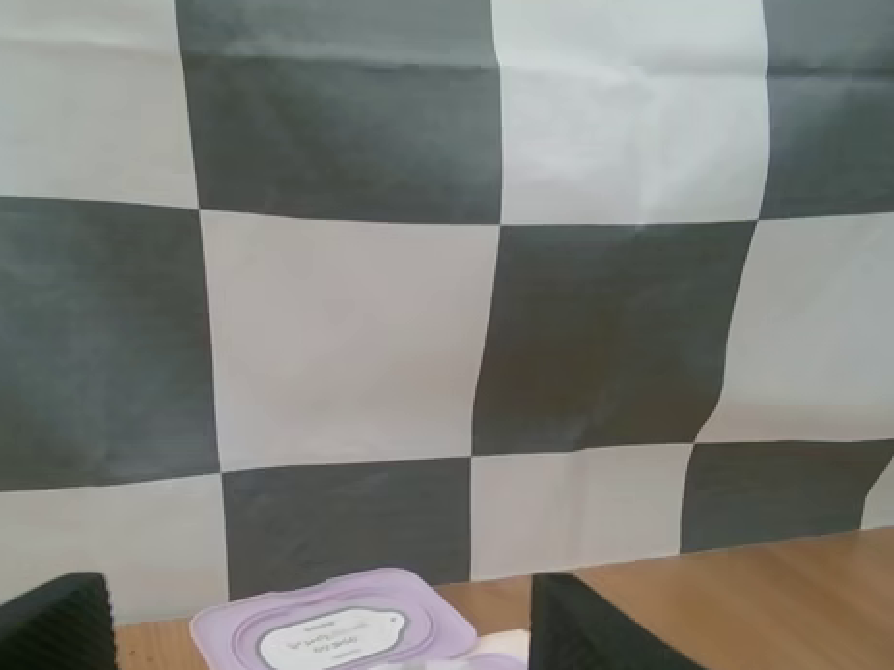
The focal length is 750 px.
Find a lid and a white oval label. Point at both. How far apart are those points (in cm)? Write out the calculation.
Lid: at (279, 651), depth: about 29.6 cm
White oval label: at (325, 642), depth: about 30.7 cm
Difference in the image plane: about 1.7 cm
Depth difference = 30.7 - 29.6 = 1.1 cm
Distance = sqrt(difference in the image plane^2 + depth difference^2) = sqrt(1.7^2 + 1.1^2) = 2.0 cm
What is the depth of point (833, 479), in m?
0.528
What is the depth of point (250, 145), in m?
0.368
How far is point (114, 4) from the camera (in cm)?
34.3
